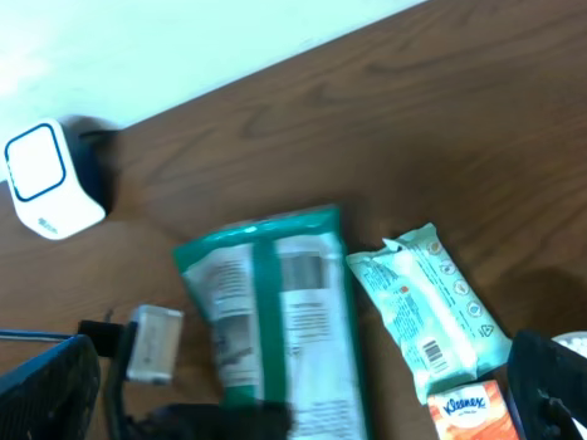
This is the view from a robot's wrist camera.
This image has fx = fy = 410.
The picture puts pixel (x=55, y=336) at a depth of 463 mm.
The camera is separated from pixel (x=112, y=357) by 241 mm.
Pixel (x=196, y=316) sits 421 mm from the camera.
